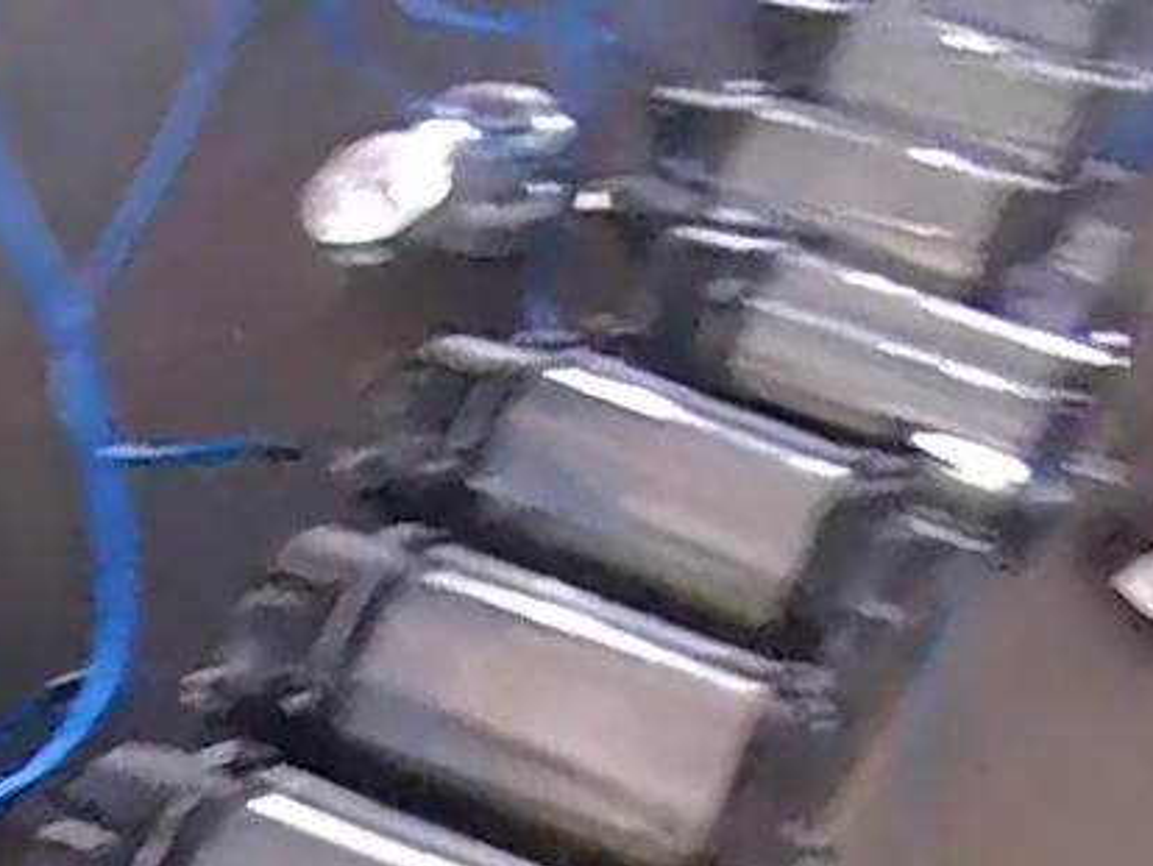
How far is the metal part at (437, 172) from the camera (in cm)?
108.4
